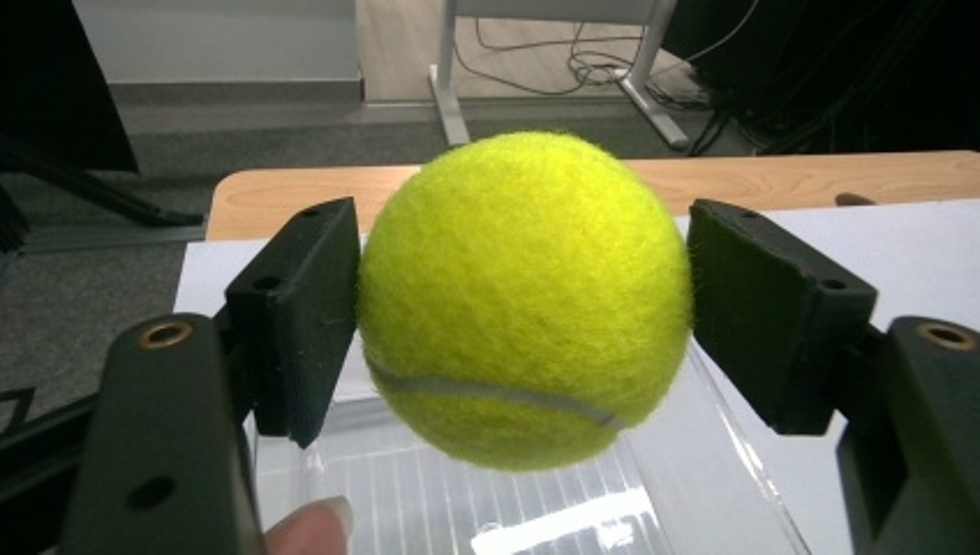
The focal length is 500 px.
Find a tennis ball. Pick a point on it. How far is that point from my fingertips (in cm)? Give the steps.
Where the fingertips would meet: at (512, 256), depth ≈ 10.8 cm
Tennis ball: at (525, 294), depth ≈ 6.8 cm
Forward = object depth - fingertip depth = 6.8 - 10.8 = -4.0 cm
Right of the fingertips ≈ 0.0 cm
Down from the fingertips ≈ 0.7 cm
Distance = sqrt(forward^2 + right^2 + down^2) = sqrt((-4.0)^2 + 0.0^2 + 0.7^2) = 4.1 cm
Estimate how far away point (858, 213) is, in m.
0.415
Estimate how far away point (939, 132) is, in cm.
125.7
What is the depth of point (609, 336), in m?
0.070
